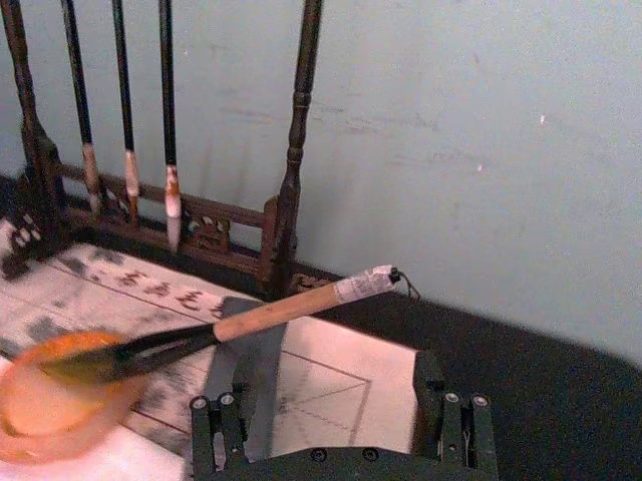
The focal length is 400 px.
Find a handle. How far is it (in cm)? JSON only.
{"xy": [373, 281], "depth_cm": 21.5}
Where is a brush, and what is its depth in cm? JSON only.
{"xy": [143, 355], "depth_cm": 25.7}
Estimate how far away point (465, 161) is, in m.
0.37
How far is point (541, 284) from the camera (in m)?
0.40
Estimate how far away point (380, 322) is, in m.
0.40
